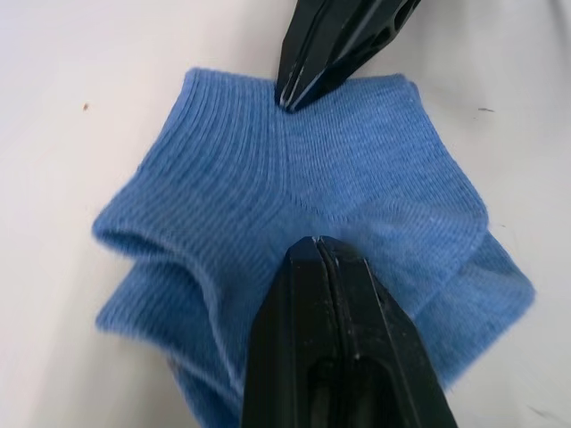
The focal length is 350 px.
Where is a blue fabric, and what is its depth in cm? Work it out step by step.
Position in the image: (241, 177)
Endpoints: (135, 263), (479, 196)
Size in pixels = sqrt((479 - 135)**2 + (263 - 196)**2) = 350 px
Real size ~ 9.7 cm
Depth = focal length * real size / size in pixels = 350 * 9.7 / 350 = 9.7 cm
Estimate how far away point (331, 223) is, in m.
0.10
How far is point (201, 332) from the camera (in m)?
0.07
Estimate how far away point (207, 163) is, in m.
0.10
